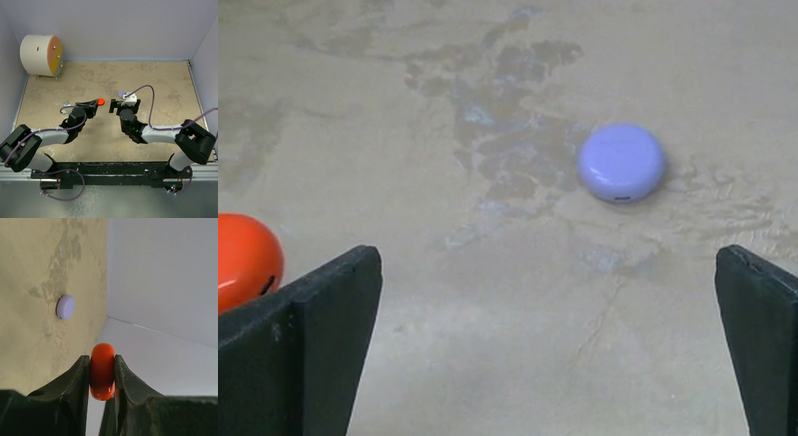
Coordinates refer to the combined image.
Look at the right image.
For a 5 inches opening, is the lavender case at (620, 162) narrow enough? True or false?
=> true
